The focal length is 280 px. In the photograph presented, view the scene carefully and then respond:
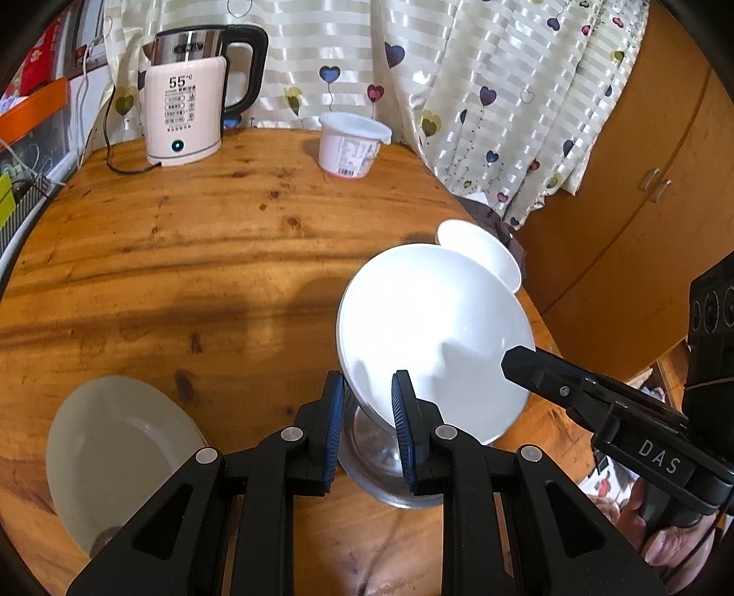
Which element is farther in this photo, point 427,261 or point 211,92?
point 211,92

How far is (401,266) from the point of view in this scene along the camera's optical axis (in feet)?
0.500

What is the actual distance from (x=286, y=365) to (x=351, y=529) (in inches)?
5.51

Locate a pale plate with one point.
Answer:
[115, 449]

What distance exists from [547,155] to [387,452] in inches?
38.16

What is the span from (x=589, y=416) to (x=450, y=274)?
0.369 feet

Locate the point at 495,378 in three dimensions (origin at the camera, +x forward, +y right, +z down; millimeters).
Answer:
(150, 77, 42)

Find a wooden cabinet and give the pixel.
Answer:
[642,184]

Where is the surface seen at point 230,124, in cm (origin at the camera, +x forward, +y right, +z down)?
(45.3, -28.2, -38.4)

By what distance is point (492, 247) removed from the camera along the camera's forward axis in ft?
1.060

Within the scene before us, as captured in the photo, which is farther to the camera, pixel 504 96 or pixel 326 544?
pixel 504 96

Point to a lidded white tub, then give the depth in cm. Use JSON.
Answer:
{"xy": [351, 147], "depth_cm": 37.2}

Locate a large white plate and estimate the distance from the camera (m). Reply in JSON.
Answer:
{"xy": [431, 321], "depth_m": 0.168}

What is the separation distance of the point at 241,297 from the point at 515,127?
919 millimetres

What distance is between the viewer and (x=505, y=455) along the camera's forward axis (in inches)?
2.73

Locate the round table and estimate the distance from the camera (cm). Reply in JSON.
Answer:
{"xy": [184, 257], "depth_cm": 24.8}

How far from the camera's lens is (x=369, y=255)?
32.6 centimetres

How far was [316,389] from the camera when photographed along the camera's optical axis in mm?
216

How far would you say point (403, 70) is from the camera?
43.0cm

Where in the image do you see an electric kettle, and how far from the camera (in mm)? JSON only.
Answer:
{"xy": [188, 101], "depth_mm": 268}

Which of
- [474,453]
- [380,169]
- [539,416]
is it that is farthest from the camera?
[380,169]

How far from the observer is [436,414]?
0.088m

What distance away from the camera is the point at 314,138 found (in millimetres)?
505
